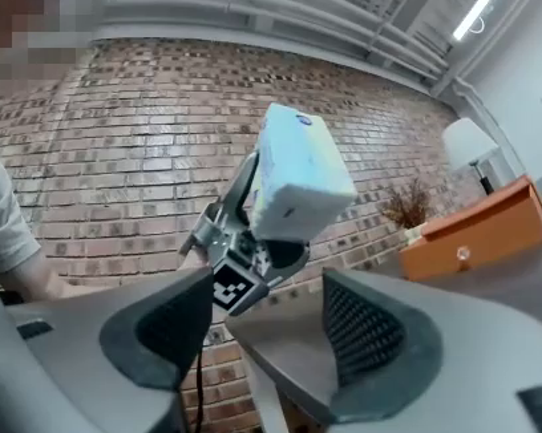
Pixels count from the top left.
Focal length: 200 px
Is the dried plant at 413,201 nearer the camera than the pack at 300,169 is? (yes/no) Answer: no
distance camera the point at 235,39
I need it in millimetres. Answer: Relative to the camera, the point at 235,39 sits at a depth of 1263 mm.
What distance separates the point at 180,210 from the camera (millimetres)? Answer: The camera sees the point at 180,210 at a depth of 677 mm.
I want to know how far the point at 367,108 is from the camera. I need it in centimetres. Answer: The distance between the lens and the point at 367,108 is 140.2 cm.
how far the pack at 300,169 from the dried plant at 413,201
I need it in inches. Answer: In the real scene, the pack at 300,169 and the dried plant at 413,201 are separated by 29.5 in, point to point.
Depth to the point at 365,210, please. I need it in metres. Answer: The point at 365,210 is at a depth of 0.953 m.
